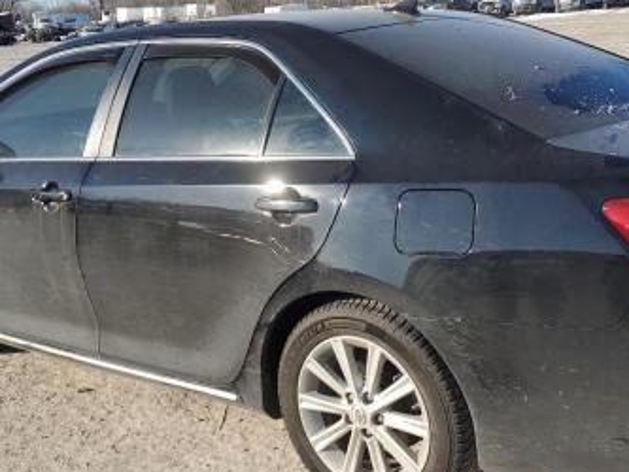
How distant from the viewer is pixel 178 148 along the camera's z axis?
3731mm

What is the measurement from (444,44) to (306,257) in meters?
1.03

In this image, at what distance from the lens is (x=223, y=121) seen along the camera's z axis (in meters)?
3.65

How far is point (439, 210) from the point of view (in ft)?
9.73

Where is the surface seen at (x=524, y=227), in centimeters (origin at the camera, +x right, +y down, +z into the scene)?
(60, -2, 282)

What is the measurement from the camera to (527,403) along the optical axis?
289 cm

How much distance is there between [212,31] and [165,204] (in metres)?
0.71

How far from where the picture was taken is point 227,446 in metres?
3.90

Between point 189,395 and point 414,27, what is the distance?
1743mm

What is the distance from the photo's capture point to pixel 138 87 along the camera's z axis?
3955 millimetres

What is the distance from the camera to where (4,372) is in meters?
4.83

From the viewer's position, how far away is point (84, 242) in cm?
394

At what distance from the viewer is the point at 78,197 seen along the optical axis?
3.95 m

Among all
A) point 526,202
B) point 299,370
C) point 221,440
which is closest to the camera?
point 526,202

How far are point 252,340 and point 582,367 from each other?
118 cm

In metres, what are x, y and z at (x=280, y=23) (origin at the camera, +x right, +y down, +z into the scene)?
(-0.13, -0.79, 3.70)

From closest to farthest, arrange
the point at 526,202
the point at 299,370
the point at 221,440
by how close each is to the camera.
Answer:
the point at 526,202 → the point at 299,370 → the point at 221,440

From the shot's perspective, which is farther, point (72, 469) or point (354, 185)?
point (72, 469)

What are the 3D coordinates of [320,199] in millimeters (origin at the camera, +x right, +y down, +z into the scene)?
(19, -119, 3209)

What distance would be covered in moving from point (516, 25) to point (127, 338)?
217 centimetres

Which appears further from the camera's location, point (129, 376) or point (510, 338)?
point (129, 376)

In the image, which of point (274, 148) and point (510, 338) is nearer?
point (510, 338)

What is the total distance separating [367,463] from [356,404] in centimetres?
22
